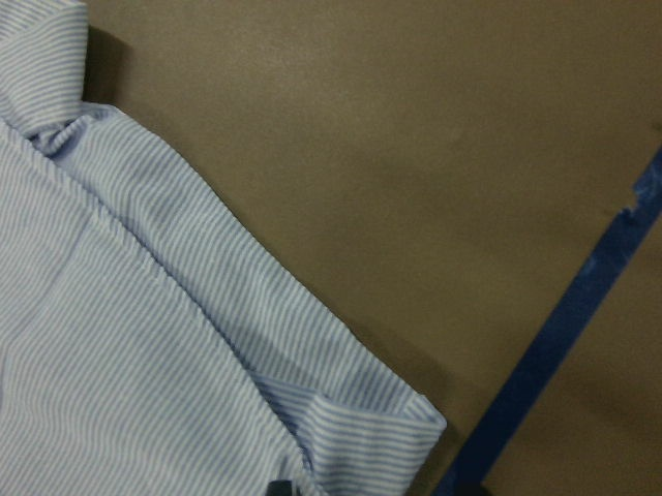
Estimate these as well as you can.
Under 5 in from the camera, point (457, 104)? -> no
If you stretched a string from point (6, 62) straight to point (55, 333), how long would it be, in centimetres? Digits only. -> 12.3
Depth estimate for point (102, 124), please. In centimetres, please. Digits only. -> 20.0
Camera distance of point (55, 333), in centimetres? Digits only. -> 18.7
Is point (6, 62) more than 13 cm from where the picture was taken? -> yes
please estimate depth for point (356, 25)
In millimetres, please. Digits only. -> 178
